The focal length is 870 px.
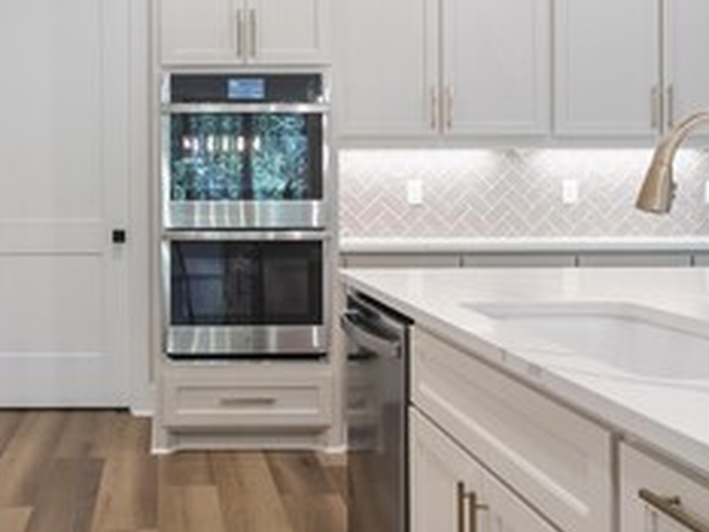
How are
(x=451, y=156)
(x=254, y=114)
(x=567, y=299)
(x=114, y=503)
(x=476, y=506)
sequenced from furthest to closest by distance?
(x=451, y=156) > (x=254, y=114) > (x=114, y=503) > (x=567, y=299) > (x=476, y=506)

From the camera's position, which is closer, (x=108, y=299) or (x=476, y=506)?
(x=476, y=506)

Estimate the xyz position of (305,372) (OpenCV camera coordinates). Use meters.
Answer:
(-0.24, 0.45, 3.82)

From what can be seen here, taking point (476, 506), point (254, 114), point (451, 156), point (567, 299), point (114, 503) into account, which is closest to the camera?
point (476, 506)

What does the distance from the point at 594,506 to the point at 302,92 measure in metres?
2.73

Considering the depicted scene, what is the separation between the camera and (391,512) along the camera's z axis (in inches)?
87.6

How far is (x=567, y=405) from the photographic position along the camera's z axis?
1.32 m

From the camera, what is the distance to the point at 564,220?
458 cm

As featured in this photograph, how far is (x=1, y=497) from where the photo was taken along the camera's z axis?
3064mm

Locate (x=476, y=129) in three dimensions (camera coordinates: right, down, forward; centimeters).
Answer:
(53, -65, 421)

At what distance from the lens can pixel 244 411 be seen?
12.4ft

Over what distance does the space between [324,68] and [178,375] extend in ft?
4.79

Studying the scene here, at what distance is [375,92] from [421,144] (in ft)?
1.05

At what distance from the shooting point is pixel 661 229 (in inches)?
186

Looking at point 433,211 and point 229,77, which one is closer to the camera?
point 229,77

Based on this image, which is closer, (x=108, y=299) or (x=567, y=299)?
(x=567, y=299)

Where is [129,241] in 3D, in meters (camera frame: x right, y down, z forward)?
(-1.13, -0.12, 4.19)

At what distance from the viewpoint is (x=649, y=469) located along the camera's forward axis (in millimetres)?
1132

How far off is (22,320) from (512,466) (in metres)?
3.22

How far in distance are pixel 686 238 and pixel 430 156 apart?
4.12ft

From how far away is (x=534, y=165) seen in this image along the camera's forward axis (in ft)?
14.8

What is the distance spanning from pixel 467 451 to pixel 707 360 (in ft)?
1.51

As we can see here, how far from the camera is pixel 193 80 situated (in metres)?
3.61
